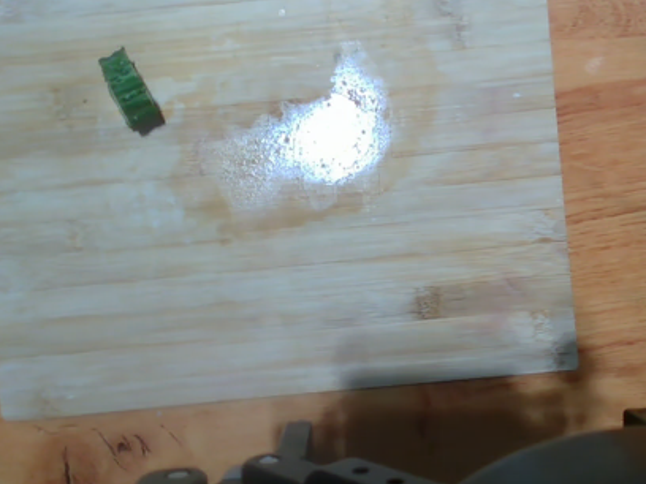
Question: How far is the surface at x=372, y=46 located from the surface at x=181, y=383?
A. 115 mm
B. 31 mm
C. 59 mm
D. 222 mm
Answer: D

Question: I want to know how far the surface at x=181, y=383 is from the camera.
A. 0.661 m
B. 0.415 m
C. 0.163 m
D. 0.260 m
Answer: B

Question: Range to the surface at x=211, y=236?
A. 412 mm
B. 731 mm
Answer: A

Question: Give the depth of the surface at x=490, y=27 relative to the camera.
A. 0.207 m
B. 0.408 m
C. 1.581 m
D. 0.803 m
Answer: B

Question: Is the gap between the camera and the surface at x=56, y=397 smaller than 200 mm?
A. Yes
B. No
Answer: B

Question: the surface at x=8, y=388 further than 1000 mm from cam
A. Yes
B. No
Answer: B

